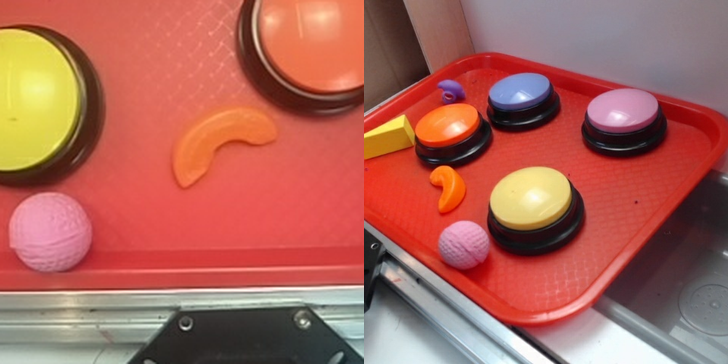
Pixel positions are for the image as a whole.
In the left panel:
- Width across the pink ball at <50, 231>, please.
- 1.6 inches
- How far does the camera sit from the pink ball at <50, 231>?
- 9.9 inches or so.
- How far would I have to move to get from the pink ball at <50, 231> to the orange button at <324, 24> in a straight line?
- Estimated: 6.7 inches.
